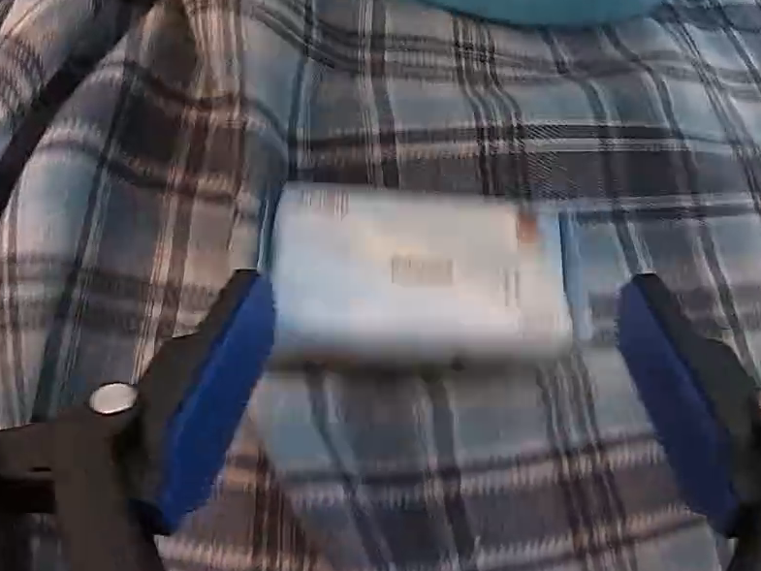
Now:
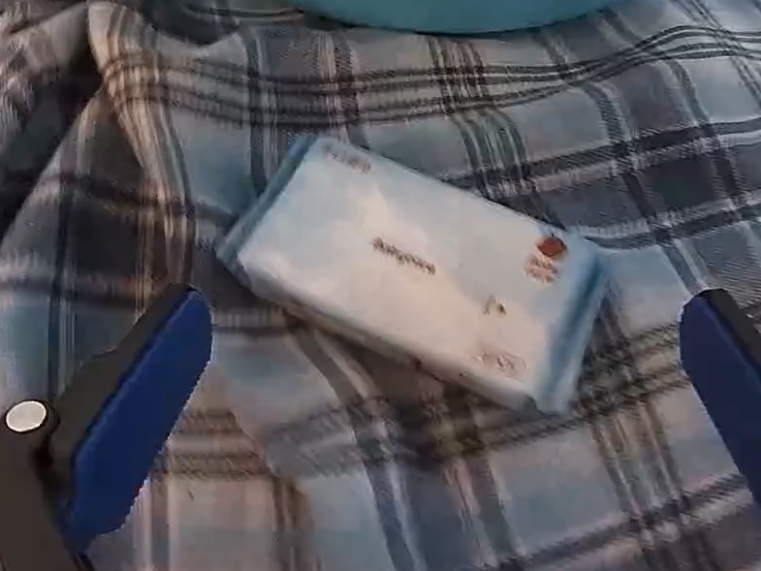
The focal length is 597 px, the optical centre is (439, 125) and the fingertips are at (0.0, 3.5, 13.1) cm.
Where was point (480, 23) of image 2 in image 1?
[501, 13]
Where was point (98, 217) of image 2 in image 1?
[148, 107]
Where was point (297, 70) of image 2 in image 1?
[340, 19]
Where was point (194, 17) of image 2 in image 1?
out of view
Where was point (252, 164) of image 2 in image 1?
[294, 87]
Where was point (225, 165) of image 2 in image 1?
[274, 82]
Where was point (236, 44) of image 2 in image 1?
out of view
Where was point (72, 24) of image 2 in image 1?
out of view
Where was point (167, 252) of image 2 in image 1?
[207, 146]
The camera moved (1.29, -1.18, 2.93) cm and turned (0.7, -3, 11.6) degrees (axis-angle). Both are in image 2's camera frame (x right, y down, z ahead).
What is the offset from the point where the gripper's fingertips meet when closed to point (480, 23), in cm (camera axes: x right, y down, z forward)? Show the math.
Same point in image 1: (501, 13)
Lens distortion: small
Without the rotation = (501, 13) rotated by (-0.7, 3, -11.6) degrees = (509, 6)
Disparity in x = 509 - 480 = 29 px
Pixels from centre = 509 - 439 = 70 px
Depth = (focal length × move right - pixels from centre × move ahead) / disparity = (597 × 1.29 - 70 × 2.93) / 29 = (770.13 - 205.1) / 29 = 565.03 / 29 = 19.5 cm
Right of the camera = (x - centre x) × depth / focal length = (480 - 439) × 19.5 / 597 = 1.3 cm
Down from the camera = (y - centre y) × depth / focal length = (23 - 125) × 19.5 / 597 = -3.3 cm
Offset = (right, down, depth) - fingertips = (1.3, -3.3, 19.5) - (0.0, 3.5, 13.1) = (1.3, -6.8, 6.4) cm
Between the fingers? no
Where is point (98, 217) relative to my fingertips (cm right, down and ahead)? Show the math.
Same point in image 1: (148, 107)
Lens distortion: too large to triangulate
Depth by eye ≈ 14.1 cm
Right of the camera ≈ -9.2 cm
Down from the camera ≈ 2.5 cm
Offset = (right, down, depth) - fingertips = (-9.2, 2.5, 14.1) - (0.0, 3.5, 13.1) = (-9.2, -1.0, 1.0) cm
Between the fingers? no
